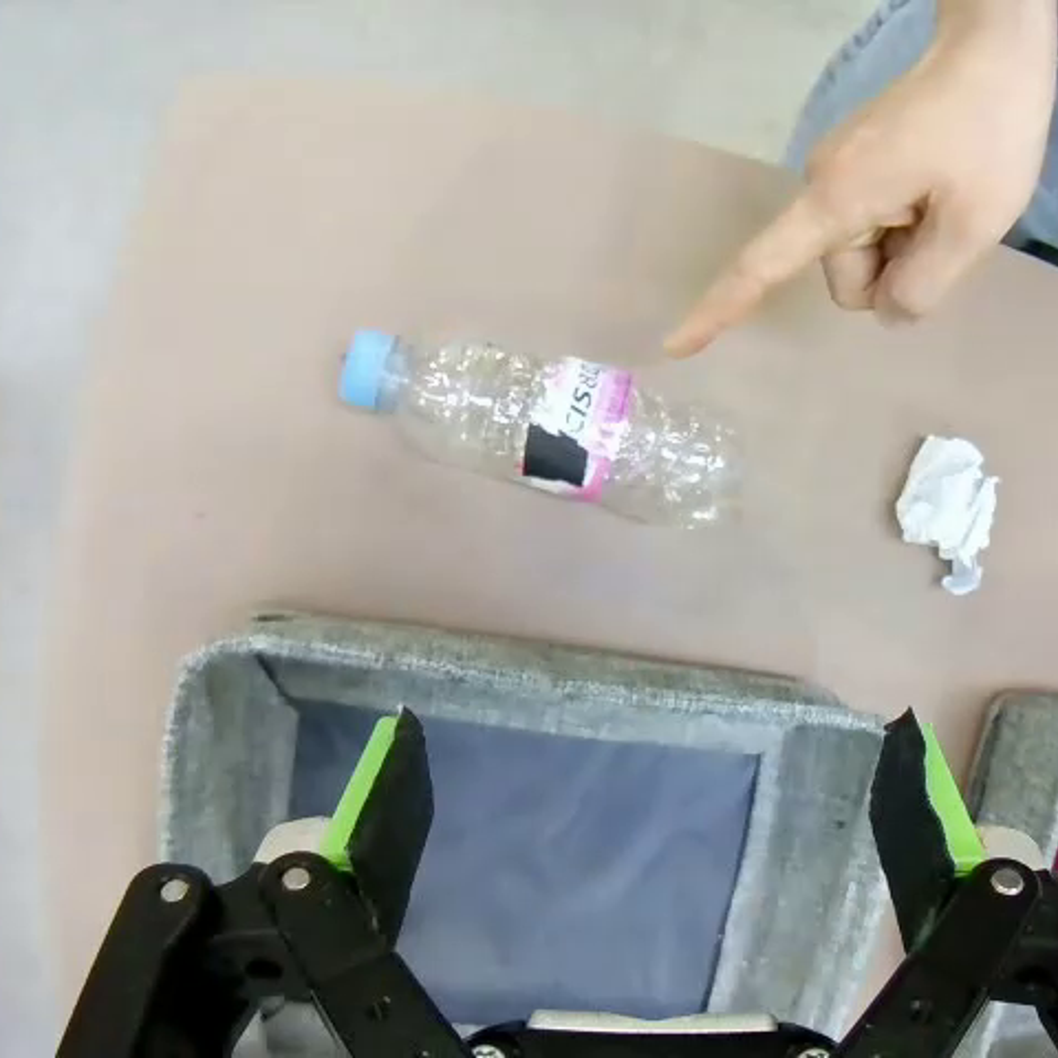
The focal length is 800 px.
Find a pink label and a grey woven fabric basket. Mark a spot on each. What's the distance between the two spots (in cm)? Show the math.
Pink label: at (580, 413), depth ≈ 32.1 cm
Grey woven fabric basket: at (810, 893), depth ≈ 33.5 cm
Difference in the image plane ≈ 23.6 cm
Depth difference = 33.5 − 32.1 = 1.4 cm
Distance = √(difference in the image plane² + depth difference²) = √(23.6² + 1.4²) = 23.6 cm
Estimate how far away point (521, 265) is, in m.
0.370
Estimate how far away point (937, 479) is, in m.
0.395
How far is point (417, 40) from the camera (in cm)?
123.8
